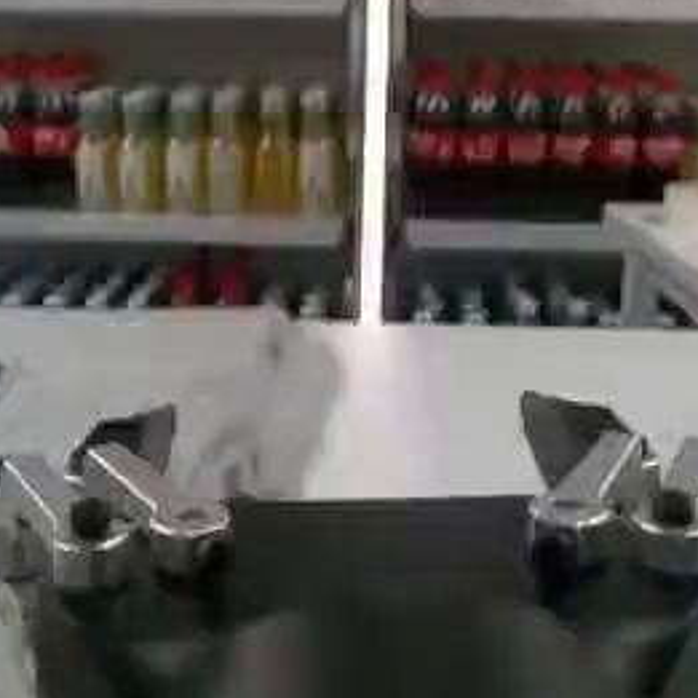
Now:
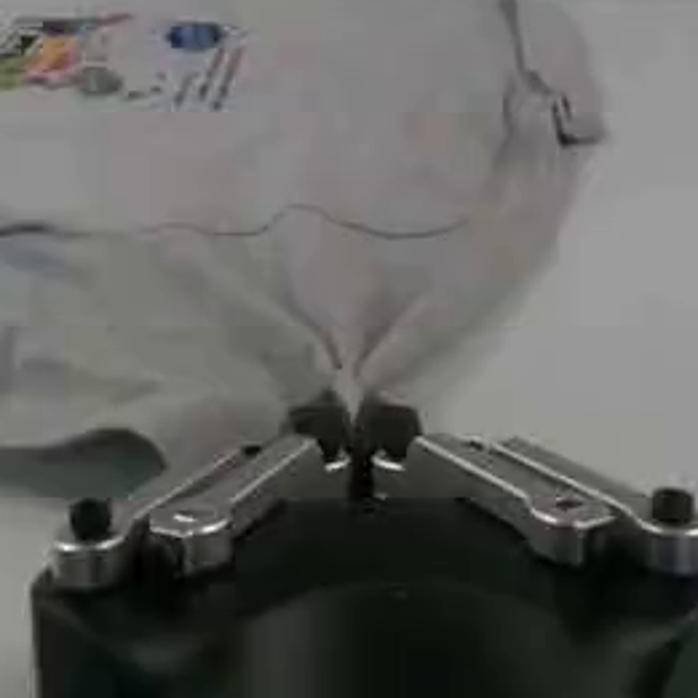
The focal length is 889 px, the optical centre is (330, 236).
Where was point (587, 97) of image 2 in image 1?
[303, 451]
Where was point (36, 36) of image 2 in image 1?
out of view
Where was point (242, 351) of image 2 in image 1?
out of view
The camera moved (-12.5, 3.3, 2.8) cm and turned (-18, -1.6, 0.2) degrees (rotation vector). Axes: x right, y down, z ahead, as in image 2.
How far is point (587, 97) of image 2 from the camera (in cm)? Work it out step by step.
Same point in image 1: (303, 451)
Lens distortion: small
Without the rotation = (303, 451) rotated by (18, 1.6, -0.2) degrees = (329, 168)
Parallax in x = 329 - 587 = -258 px
Pixels from centre = 329 - 330 = -1 px
Depth = (focal length * move right - pixels from centre * move ahead) / parallax = (889 * (-12.5) - (-1) * 2.8) / (-258) = (-11112.5 - (-2.8)) / (-258) = -11109.7 / (-258) = 43.1 cm
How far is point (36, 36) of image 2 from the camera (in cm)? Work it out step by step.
Same point in image 1: out of view, so can't triangulate
Depth: about 51.8 cm
